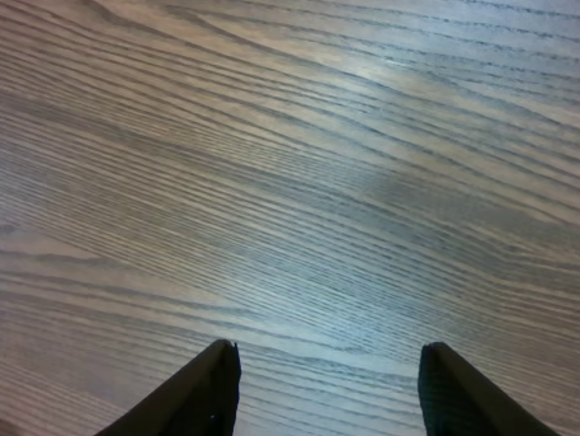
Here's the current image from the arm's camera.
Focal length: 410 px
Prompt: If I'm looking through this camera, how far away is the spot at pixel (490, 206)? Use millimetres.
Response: 206 mm

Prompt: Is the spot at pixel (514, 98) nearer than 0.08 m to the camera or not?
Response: No

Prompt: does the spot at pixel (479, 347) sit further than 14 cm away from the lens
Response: Yes

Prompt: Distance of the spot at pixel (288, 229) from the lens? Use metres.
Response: 0.243 m

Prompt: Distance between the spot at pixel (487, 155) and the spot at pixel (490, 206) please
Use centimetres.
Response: 2.7 cm

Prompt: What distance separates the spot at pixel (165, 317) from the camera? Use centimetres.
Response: 28.8 cm

